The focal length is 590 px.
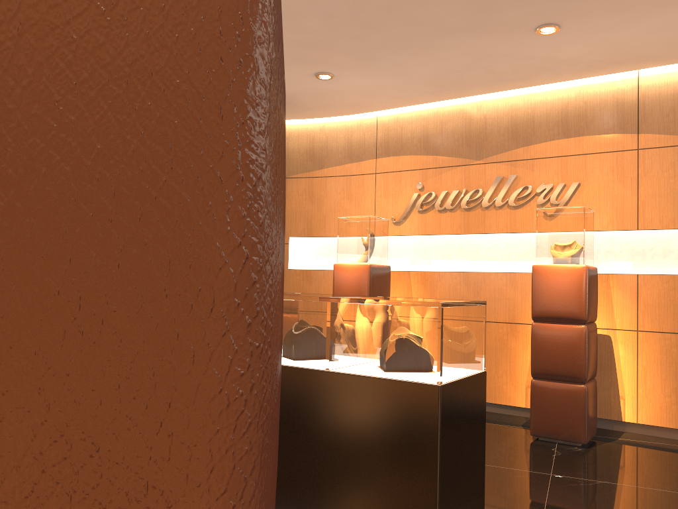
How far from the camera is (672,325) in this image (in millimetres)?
5189

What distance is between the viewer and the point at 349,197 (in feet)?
23.4

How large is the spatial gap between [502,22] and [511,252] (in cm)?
238

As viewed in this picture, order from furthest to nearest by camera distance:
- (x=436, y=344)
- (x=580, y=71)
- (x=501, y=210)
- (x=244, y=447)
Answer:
(x=501, y=210)
(x=580, y=71)
(x=436, y=344)
(x=244, y=447)

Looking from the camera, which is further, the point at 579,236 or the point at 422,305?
the point at 579,236

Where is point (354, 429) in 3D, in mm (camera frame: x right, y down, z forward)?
(76, 858, 2876)

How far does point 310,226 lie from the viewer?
7.30 metres

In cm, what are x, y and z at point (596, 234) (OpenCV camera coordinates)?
(244, -19, 558)

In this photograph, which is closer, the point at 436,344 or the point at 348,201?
the point at 436,344

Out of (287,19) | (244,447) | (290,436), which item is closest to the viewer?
(244,447)

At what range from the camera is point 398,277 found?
6711 mm

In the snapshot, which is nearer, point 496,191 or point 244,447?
point 244,447

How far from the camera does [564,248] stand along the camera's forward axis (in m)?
4.98

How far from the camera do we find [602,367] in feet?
18.0

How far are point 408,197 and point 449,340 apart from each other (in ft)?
13.4

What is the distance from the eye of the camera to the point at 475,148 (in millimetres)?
6283

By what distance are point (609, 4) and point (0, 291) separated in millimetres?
4765

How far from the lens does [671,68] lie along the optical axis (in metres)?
5.30

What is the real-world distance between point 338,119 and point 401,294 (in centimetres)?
231

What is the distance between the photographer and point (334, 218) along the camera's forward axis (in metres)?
7.19

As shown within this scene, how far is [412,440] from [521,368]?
11.6 feet

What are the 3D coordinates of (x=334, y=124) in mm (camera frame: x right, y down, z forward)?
(-61, -1600, 7259)

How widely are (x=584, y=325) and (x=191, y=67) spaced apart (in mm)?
5083
